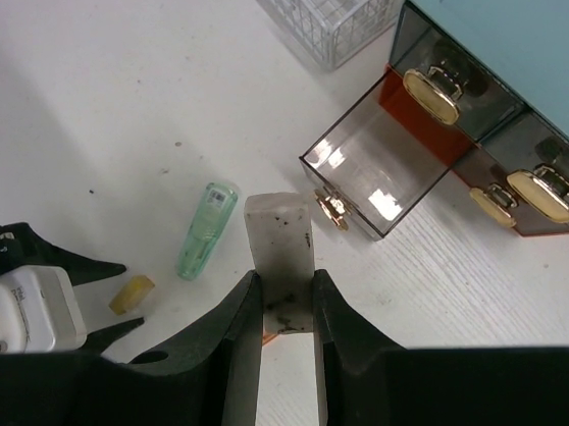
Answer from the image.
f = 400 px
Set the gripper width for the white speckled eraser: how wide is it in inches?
0.8

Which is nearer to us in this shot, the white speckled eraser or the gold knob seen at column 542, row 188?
white speckled eraser

